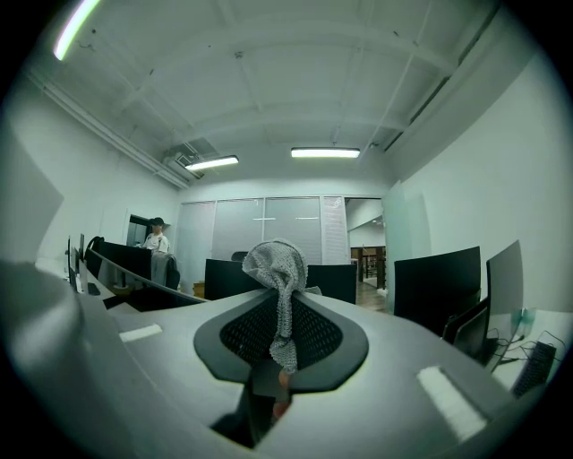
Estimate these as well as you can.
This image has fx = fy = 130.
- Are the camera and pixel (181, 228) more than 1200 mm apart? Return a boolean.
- True
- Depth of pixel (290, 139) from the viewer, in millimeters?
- Around 2755 mm.
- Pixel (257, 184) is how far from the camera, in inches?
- Around 114.6 in.
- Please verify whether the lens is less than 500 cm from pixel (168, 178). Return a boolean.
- True
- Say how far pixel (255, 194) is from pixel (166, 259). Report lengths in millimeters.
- Around 2126 mm.
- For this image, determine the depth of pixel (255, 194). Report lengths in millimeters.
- Around 2865 mm.
